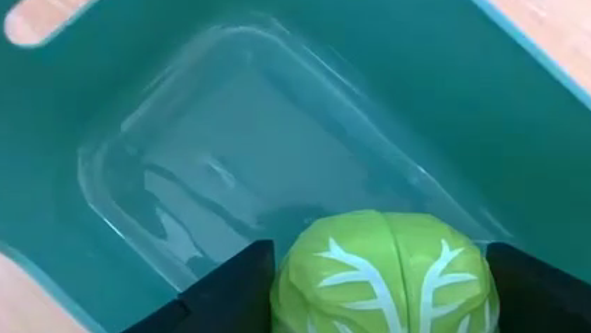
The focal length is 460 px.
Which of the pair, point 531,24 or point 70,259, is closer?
point 70,259

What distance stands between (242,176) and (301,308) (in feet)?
0.195

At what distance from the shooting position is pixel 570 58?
0.150 meters

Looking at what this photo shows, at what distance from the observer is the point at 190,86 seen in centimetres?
14.3

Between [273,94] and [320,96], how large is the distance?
15 millimetres

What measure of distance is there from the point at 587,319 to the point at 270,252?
6.3 centimetres

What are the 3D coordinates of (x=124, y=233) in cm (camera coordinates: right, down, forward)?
(-4.9, 2.0, 13.6)

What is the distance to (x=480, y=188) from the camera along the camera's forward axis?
0.135 m

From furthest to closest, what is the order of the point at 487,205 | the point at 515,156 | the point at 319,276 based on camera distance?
the point at 487,205 → the point at 515,156 → the point at 319,276

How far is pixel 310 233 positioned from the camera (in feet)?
0.325

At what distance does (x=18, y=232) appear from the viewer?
0.114m

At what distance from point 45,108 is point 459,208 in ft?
0.384

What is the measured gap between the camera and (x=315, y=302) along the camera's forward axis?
3.42 inches

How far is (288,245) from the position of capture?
0.135 meters

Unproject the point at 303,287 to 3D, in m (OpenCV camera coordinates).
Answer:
(0.002, 0.024, 0.089)

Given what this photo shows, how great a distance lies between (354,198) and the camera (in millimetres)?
139

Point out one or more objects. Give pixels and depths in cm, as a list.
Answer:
- light-green round fruit [386,318]: 8.5 cm
- floor [249,158]: 14.1 cm

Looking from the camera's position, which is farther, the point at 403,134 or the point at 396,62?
the point at 403,134
